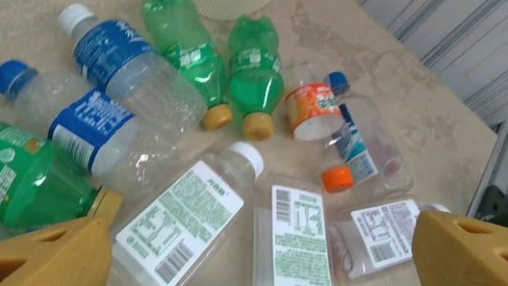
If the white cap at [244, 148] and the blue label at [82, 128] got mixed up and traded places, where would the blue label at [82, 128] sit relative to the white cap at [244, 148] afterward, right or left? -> Right.
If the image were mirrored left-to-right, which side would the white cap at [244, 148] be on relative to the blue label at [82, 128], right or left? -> Left.
